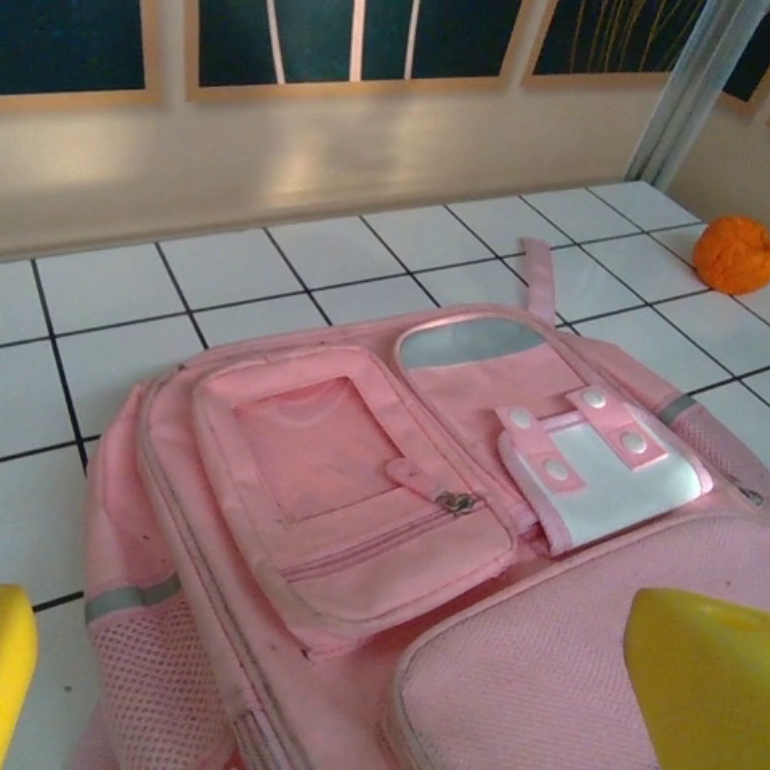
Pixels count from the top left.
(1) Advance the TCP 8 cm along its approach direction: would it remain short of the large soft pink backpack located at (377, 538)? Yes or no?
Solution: Yes.
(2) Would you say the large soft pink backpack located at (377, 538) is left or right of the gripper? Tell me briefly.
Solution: Going by the photo, right.
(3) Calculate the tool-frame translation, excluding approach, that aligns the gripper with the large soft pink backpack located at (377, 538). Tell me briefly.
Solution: Go 2.2 cm right and 10.2 cm down.
